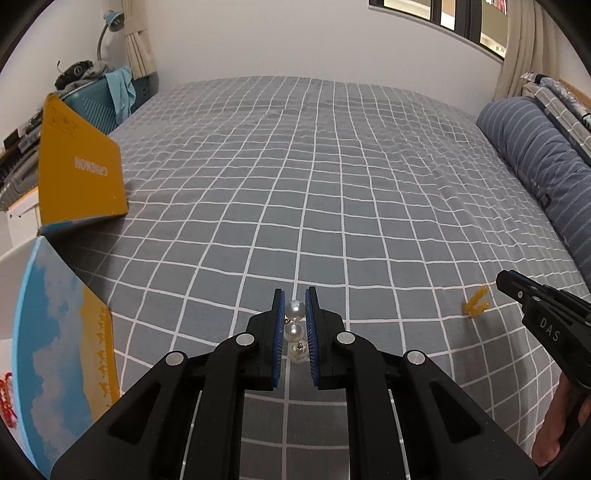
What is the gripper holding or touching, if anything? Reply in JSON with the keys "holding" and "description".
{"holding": true, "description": "shiny, pearl-like round beads between the two jaws"}
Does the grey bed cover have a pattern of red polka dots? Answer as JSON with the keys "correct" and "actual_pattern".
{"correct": false, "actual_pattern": "a grid of white lines"}
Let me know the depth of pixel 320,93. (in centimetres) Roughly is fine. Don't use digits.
Sixty-seven centimetres
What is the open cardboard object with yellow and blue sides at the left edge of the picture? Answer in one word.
Box
